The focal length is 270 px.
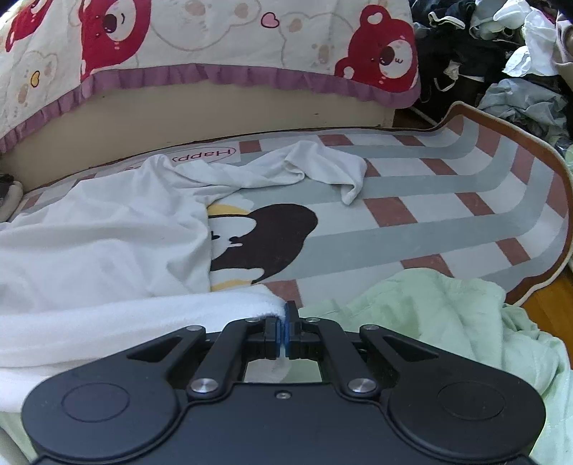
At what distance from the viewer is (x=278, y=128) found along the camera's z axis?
0.594m

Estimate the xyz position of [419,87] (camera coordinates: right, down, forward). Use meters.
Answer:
(0.332, -0.398, 0.511)

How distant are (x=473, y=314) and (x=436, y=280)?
2.40 inches

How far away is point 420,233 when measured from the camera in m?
0.359

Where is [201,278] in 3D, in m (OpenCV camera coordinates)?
(-0.100, 0.036, 0.304)

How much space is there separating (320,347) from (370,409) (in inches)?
1.48

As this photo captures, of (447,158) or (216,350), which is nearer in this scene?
(216,350)

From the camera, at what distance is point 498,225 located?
37.4cm

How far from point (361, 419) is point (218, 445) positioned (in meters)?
0.029

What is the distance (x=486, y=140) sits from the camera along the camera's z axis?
0.459 metres

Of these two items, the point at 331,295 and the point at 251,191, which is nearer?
the point at 331,295

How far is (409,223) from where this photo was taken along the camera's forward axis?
0.375 m

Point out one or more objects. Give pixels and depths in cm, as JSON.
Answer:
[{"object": "pale green cloth", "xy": [447, 314], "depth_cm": 18.6}, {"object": "bed", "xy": [215, 103], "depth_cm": 51.8}, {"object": "striped rug", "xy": [447, 199], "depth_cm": 42.1}]

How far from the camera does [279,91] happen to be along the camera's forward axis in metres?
0.524

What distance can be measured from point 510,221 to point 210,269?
1.778ft

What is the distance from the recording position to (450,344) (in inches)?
6.58

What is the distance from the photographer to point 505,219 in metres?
0.386

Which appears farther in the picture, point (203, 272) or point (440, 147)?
point (440, 147)
